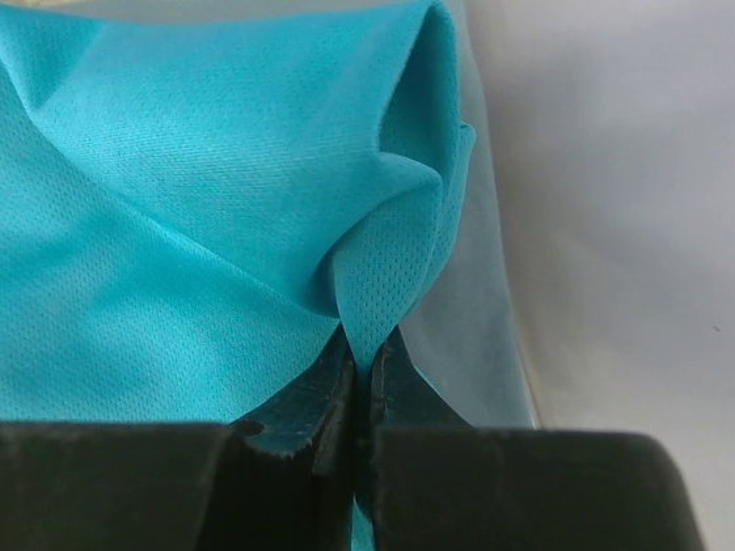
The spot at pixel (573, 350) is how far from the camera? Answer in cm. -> 25.7 cm
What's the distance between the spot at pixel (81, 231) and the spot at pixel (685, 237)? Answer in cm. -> 20.8 cm
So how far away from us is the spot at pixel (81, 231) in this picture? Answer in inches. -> 6.9 in
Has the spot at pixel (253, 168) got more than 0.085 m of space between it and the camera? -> yep
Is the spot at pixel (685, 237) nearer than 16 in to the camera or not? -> yep
